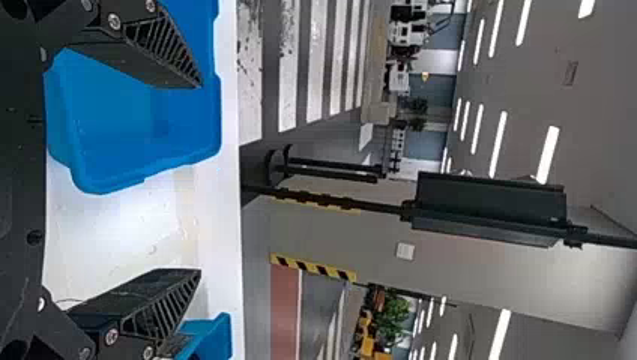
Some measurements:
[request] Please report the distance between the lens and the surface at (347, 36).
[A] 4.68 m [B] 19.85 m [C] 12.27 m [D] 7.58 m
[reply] A
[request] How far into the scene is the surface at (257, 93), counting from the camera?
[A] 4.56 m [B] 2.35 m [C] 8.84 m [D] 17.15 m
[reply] B
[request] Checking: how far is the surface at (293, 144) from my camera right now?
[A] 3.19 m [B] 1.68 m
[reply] A
